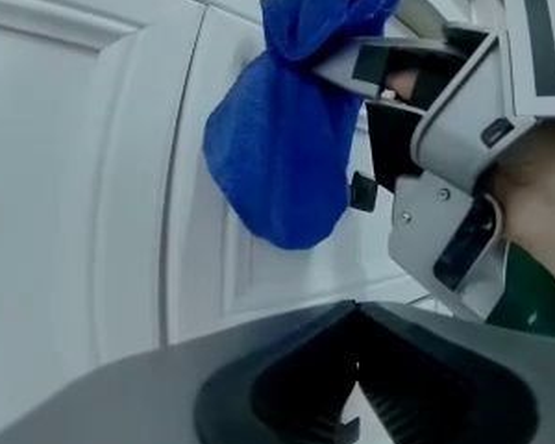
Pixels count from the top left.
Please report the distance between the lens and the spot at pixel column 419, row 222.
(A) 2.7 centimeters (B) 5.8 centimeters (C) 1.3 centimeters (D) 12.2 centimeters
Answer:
(D) 12.2 centimeters
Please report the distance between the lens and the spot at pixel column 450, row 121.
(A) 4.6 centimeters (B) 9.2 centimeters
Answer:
(B) 9.2 centimeters
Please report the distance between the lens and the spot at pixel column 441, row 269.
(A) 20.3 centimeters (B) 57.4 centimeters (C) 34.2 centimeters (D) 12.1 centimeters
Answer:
(D) 12.1 centimeters
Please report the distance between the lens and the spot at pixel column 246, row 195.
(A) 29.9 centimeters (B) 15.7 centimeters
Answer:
(B) 15.7 centimeters
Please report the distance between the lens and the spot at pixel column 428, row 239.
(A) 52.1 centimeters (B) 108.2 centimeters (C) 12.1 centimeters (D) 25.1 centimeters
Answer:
(C) 12.1 centimeters
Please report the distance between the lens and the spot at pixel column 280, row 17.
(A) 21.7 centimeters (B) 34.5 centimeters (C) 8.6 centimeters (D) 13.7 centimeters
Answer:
(D) 13.7 centimeters
